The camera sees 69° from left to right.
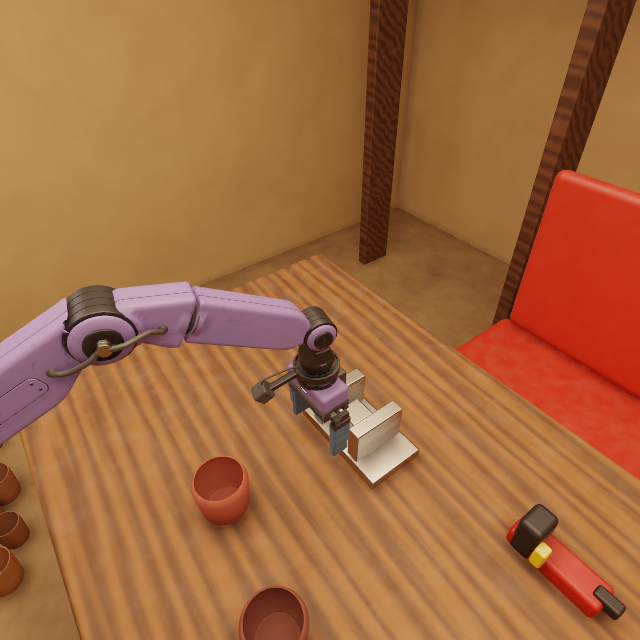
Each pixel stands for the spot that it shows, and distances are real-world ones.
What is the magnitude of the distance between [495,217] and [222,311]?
2.545 meters

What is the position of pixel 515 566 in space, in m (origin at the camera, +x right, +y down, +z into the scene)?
(0.310, 0.391, 0.731)

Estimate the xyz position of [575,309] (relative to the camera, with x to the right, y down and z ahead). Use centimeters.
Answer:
(76.9, -3.2, 138.8)

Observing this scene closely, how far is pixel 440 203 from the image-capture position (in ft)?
9.901

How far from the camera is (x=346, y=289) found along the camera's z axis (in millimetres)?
1299

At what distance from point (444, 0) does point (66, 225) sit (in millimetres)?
2222

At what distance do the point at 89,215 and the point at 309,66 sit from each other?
132.1 cm

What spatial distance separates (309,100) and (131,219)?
3.692ft

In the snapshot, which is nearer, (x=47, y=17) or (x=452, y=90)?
(x=47, y=17)

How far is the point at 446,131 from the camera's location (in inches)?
108.45

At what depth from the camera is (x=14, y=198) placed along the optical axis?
1.881m

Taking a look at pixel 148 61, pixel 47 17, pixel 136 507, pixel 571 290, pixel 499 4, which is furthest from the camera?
pixel 499 4

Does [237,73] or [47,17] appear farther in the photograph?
[237,73]

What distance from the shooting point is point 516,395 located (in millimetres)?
996

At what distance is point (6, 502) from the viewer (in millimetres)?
1643

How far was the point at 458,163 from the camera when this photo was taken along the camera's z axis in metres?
2.777

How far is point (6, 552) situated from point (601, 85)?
2432 millimetres

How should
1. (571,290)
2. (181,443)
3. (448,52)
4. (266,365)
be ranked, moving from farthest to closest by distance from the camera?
(448,52) > (571,290) > (266,365) > (181,443)

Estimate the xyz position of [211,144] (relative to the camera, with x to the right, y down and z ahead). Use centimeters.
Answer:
(-53.3, -86.3, 226.7)

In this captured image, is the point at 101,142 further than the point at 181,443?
Yes

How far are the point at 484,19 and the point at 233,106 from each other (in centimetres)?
132.8

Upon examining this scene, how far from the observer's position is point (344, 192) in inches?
116.94

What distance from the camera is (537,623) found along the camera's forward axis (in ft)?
2.200
